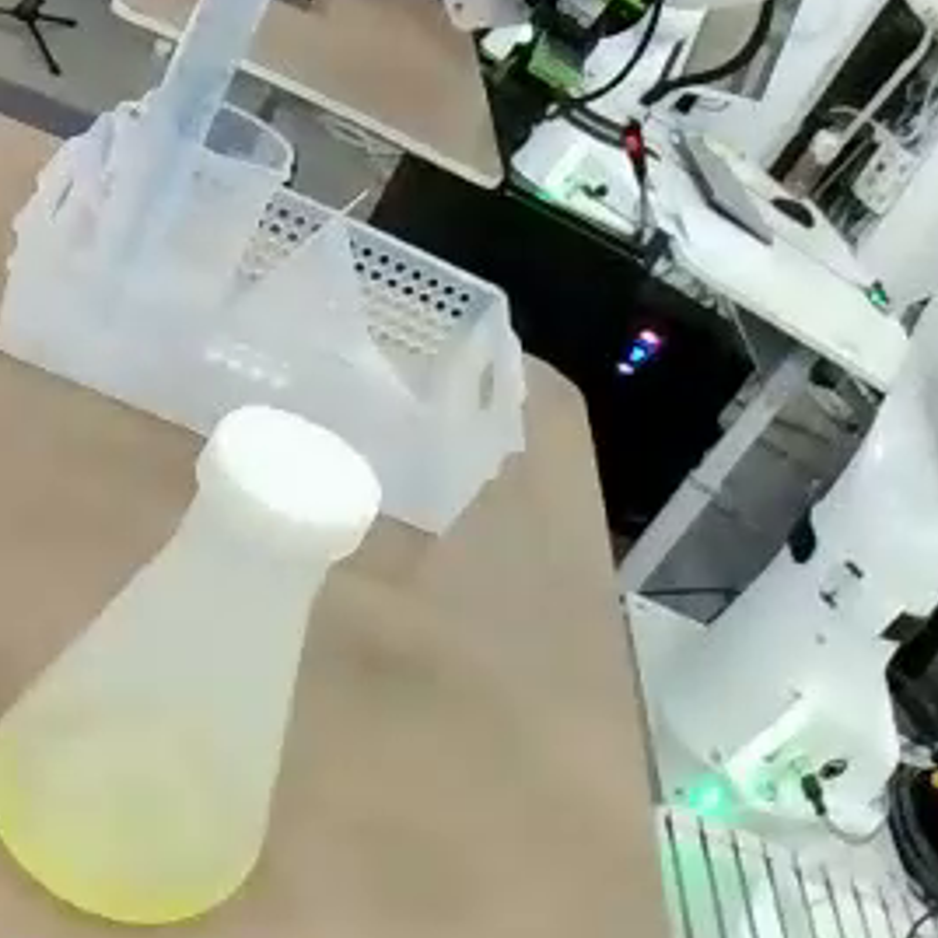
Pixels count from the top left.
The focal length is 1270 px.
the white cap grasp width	0.051 metres.
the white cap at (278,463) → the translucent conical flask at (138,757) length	0.103 metres.
